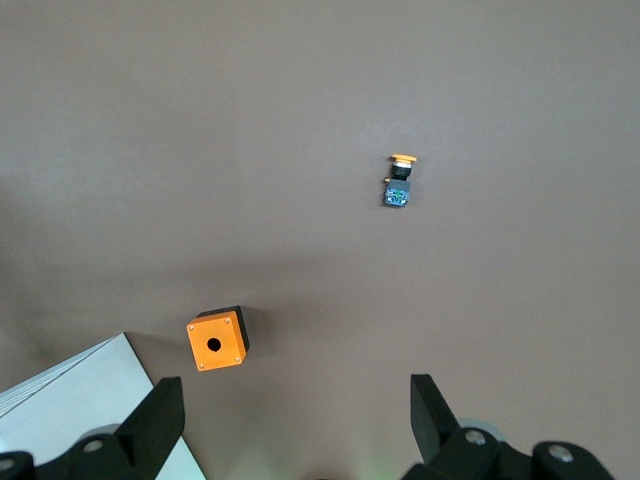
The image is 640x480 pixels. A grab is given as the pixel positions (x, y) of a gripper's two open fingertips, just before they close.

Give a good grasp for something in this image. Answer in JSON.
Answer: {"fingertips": [[381, 177], [414, 183]]}

